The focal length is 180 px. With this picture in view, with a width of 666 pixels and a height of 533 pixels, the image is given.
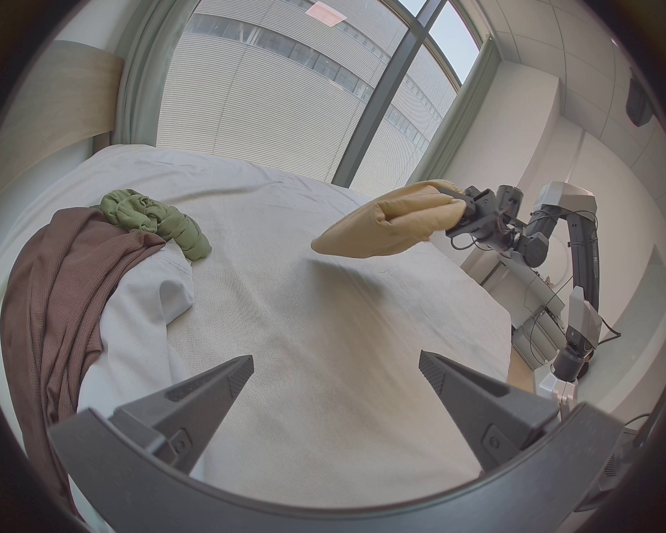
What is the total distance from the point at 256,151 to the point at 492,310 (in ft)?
5.287

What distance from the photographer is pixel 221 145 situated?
856mm

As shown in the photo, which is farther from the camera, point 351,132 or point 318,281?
point 351,132

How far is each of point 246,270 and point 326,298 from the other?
0.479 feet

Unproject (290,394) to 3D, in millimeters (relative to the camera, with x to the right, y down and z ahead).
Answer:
(-47, 141, 169)

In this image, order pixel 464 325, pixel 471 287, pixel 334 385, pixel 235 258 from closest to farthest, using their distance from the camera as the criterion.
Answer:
pixel 334 385
pixel 235 258
pixel 464 325
pixel 471 287

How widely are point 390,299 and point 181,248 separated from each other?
16.18 inches

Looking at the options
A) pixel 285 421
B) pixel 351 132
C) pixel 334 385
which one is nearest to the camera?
pixel 285 421

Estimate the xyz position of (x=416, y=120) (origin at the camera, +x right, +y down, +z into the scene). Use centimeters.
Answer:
(75.6, -133.0, 125.8)

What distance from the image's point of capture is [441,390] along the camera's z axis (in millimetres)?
69

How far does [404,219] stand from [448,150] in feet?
6.845

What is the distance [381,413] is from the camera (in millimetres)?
185

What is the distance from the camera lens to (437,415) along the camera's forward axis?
0.658 ft

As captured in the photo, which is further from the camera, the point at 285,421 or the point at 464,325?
the point at 464,325

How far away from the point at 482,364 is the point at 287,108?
5.084 ft

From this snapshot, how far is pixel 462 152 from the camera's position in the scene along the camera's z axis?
4.948 feet

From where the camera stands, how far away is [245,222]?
38.5 cm

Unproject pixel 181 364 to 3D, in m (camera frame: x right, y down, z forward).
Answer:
(-0.151, 0.098, 0.131)

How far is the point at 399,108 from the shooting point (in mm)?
1133

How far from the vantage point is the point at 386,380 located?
0.229 m

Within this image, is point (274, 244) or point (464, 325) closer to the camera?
point (274, 244)

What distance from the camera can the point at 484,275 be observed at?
6.022 feet

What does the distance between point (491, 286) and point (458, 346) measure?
217.1 centimetres
